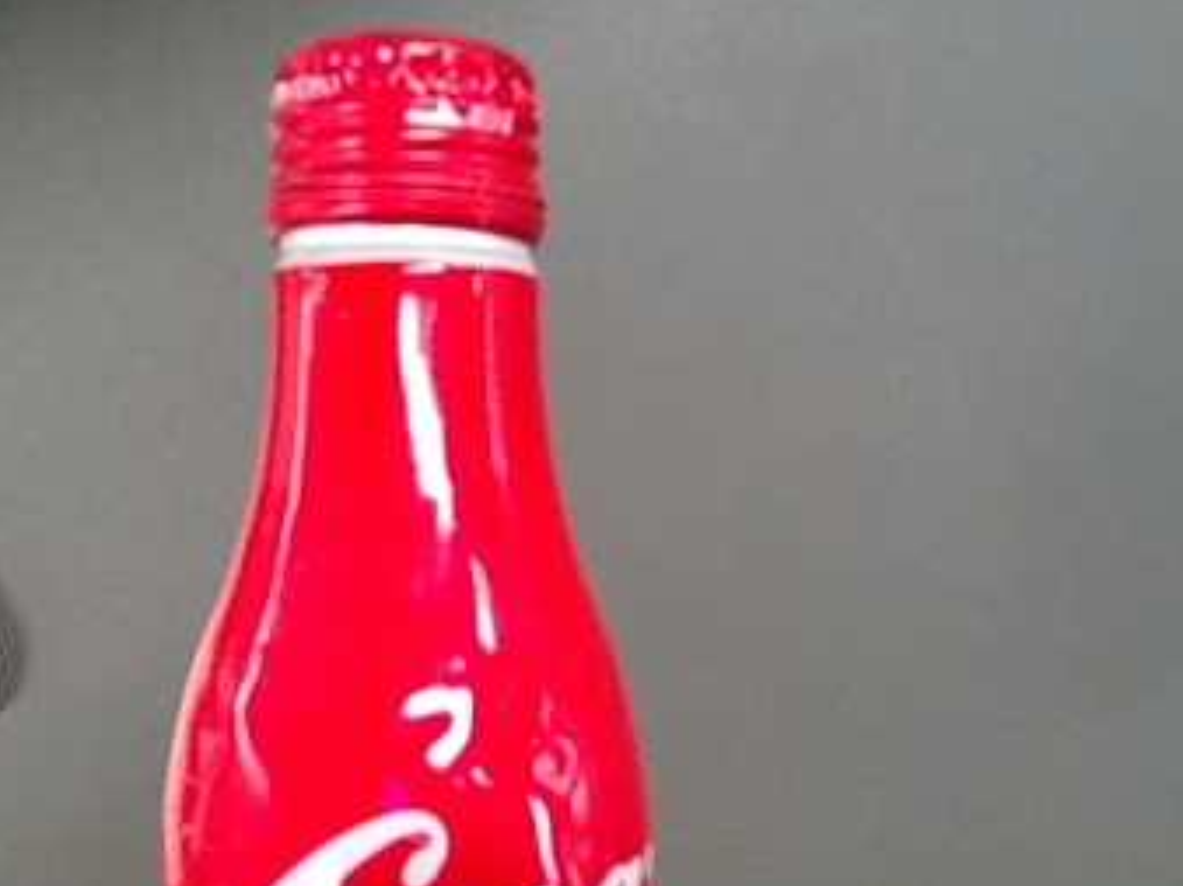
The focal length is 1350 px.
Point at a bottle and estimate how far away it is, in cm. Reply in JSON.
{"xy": [407, 835], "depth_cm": 12.0}
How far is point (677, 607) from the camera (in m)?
0.553
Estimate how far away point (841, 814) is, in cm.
57.8
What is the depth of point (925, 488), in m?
0.548
